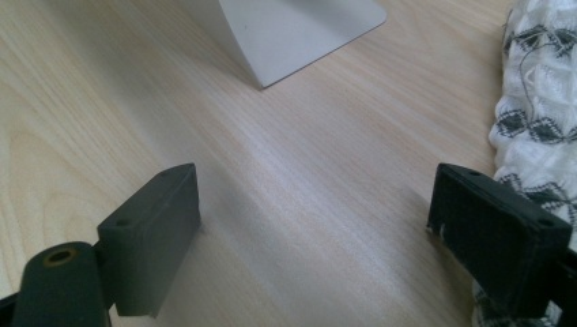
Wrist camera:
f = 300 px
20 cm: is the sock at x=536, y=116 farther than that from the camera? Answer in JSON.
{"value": false}

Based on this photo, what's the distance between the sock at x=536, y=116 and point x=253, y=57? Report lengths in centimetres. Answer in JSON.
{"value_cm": 11.7}

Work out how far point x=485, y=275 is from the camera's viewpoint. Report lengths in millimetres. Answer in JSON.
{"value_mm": 69}

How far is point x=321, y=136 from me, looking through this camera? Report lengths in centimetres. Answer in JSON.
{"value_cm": 12.0}

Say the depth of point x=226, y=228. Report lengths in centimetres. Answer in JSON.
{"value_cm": 10.2}

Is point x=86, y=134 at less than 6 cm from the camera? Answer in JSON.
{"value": false}

